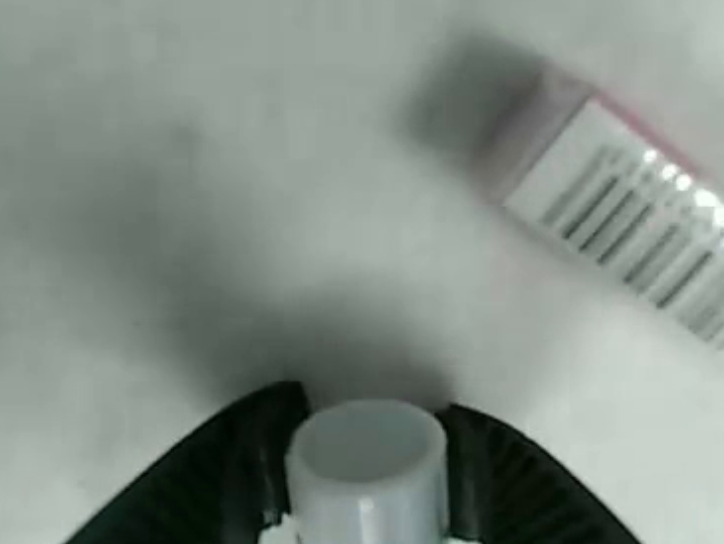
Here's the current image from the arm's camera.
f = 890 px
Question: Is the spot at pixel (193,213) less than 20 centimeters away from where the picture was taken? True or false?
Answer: True.

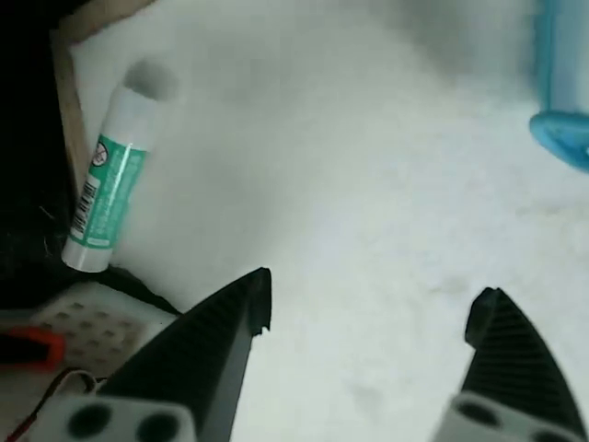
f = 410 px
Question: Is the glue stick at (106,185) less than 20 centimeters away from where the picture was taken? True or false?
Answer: True.

